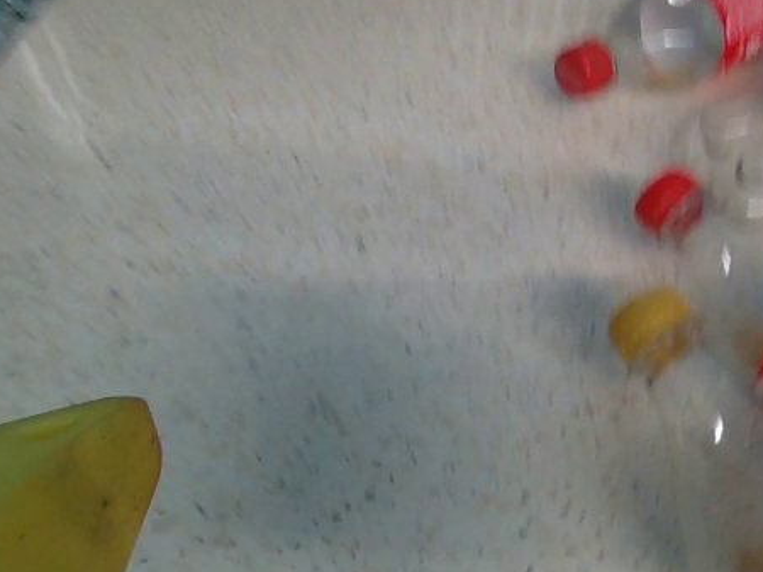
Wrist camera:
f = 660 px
Pushing a blind up over this picture from the bottom, which disappears first: the yellow cap near (x=651, y=326) or the red cap near (x=668, y=202)? the yellow cap
Hooking the red cap near (x=668, y=202) and towing it leftward across the picture would take it which way, away from the centre or toward the centre? toward the centre
